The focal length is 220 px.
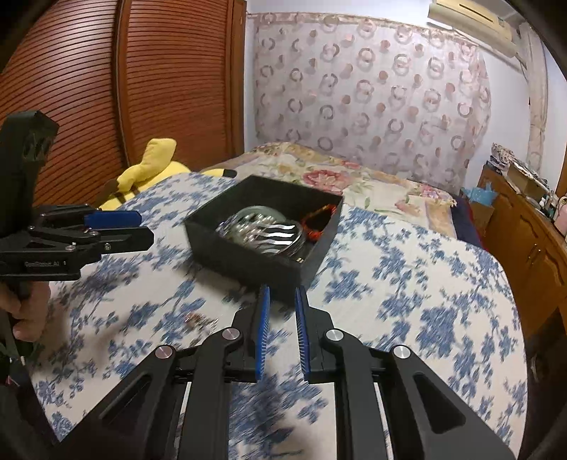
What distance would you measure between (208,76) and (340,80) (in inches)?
48.58

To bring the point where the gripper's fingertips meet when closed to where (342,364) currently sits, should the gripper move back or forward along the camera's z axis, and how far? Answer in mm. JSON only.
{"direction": "back", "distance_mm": 66}

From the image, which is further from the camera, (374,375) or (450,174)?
(450,174)

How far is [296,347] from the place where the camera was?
0.162 m

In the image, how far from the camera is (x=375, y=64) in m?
1.300

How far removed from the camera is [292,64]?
5.160 ft

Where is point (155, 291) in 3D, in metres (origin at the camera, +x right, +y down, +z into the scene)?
(-0.134, 0.056, 0.197)

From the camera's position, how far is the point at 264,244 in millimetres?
242

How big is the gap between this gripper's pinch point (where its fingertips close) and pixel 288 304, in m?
0.066

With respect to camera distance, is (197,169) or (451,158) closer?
(197,169)

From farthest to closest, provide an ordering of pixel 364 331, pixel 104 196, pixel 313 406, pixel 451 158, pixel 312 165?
pixel 451 158, pixel 312 165, pixel 104 196, pixel 364 331, pixel 313 406

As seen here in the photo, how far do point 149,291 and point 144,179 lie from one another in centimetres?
54.4

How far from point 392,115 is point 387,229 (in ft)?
5.964

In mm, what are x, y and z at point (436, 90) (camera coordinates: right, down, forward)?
(1315, -1266, 1173)

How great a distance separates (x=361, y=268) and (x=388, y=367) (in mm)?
177

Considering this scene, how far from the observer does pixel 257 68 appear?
1.707 m

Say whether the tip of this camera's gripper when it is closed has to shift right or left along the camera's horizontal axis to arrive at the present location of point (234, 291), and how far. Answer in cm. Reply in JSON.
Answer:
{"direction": "left", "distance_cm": 4.7}

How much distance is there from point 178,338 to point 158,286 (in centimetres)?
7.0

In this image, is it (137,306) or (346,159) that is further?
(346,159)

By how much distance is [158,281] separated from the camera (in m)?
0.208

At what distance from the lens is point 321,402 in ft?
0.409

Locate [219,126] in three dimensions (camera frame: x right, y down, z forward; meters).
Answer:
(-0.375, -0.677, 1.154)

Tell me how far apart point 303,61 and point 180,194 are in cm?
198.8

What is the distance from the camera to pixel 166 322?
172 mm

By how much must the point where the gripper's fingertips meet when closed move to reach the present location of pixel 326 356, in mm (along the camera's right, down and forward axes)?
(15, 7, -58)

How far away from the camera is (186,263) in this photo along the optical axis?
0.761 feet

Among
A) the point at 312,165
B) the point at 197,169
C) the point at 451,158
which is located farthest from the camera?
the point at 451,158
